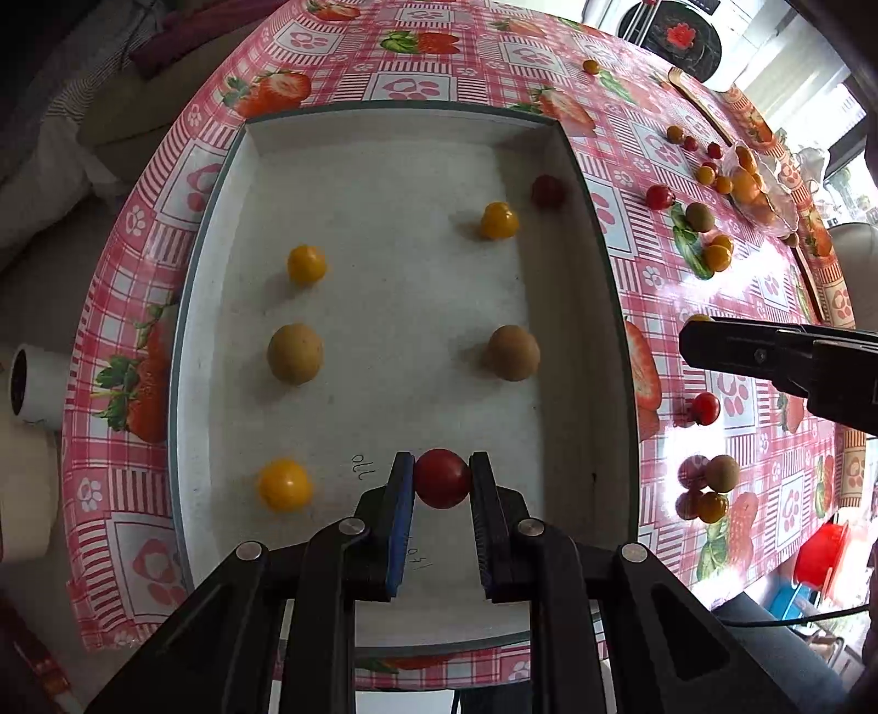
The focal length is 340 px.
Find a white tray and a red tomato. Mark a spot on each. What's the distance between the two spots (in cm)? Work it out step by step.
White tray: pixel (382, 184), depth ≈ 17.9 cm
Red tomato: pixel (443, 479), depth ≈ 11.1 cm
Difference across the image ≈ 15.4 cm
Depth difference = 17.9 − 11.1 = 6.8 cm
Total distance = √(difference across the image² + depth difference²) = √(15.4² + 6.8²) = 16.8 cm
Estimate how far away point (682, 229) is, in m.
0.211
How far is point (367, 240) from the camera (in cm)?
17.0
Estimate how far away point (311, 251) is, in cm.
14.8
